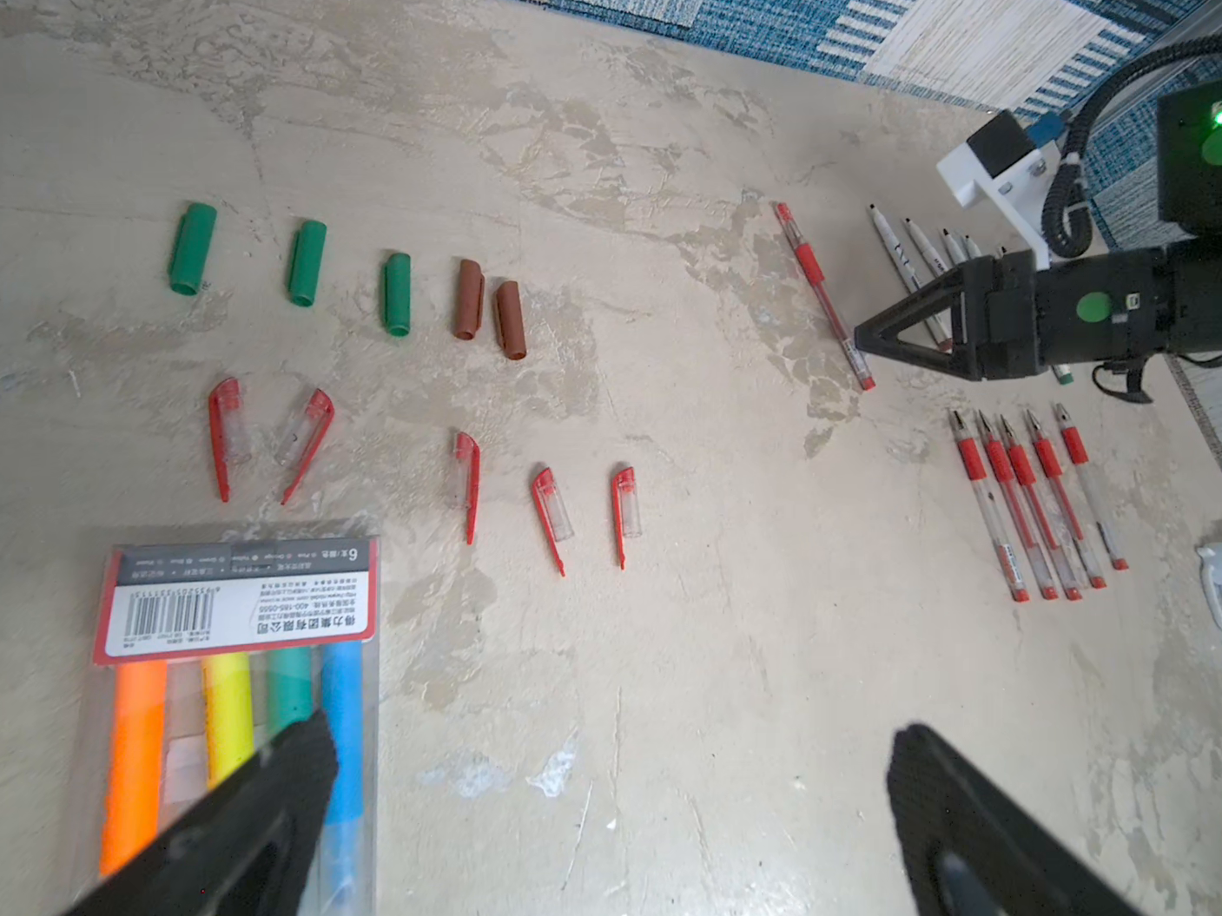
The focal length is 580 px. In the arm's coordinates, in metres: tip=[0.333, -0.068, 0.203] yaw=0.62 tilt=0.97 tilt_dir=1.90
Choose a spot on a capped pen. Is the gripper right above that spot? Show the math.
Capped pen: pixel (822, 296)
Where the gripper would land: (454, 735)
Offset right in the image ≈ 0.238 m
Offset up in the image ≈ 0.273 m
Image right, in the arm's axes = (cos(yaw), sin(yaw)) = (cos(0.62), sin(0.62)) = (0.814, 0.581)
Image up, in the arm's axes = (-sin(yaw), cos(yaw)) = (-0.581, 0.814)
Move = offset right × image right + offset up × image up = 0.238 × (0.814, 0.581) + 0.273 × (-0.581, 0.814) = (0.035, 0.360) m
New position = tip + move = (0.333, -0.068) + (0.035, 0.360) = (0.368, 0.292) m
Distance to move = √(0.035² + 0.360²) = 0.362 m
Lined up (within 0.02 m)? 0.362 ≥ 0.02, so no
